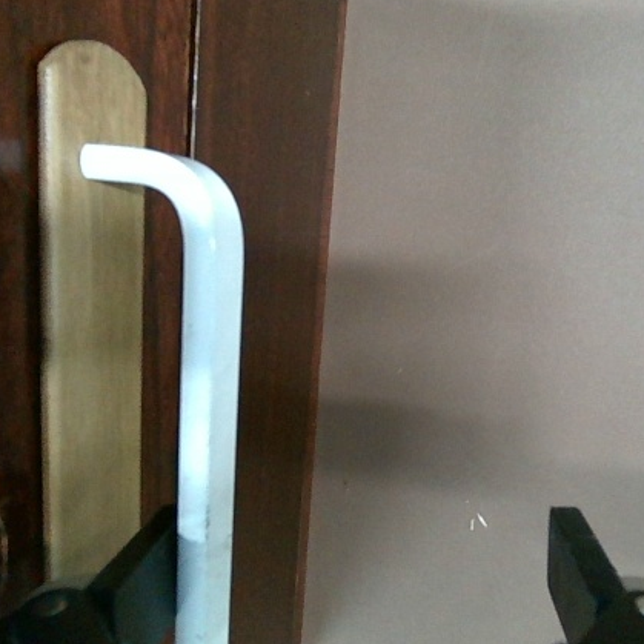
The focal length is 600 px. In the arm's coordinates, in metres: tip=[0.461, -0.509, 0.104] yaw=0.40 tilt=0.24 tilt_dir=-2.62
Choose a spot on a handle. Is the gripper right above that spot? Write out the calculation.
Handle: pixel (199, 194)
Where the gripper would land: (447, 417)
Gap right in the image ≈ -0.021 m
Gap up in the image ≈ 0.090 m
Image right, in the arm's axes = (cos(yaw), sin(yaw)) = (cos(0.40), sin(0.40)) = (0.921, 0.389)
Image up, in the arm's axes = (-sin(yaw), cos(yaw)) = (-0.389, 0.921)
Move = gap right × image right + gap up × image up = -0.021 × (0.921, 0.389) + 0.090 × (-0.389, 0.921) = (-0.054, 0.075) m
New position = tip + move = (0.461, -0.509) + (-0.054, 0.075) = (0.407, -0.434) m
Distance to move = √((-0.054)² + 0.075²) = 0.092 m
Lined up (within 0.02 m)? 0.092 ≥ 0.02, so no
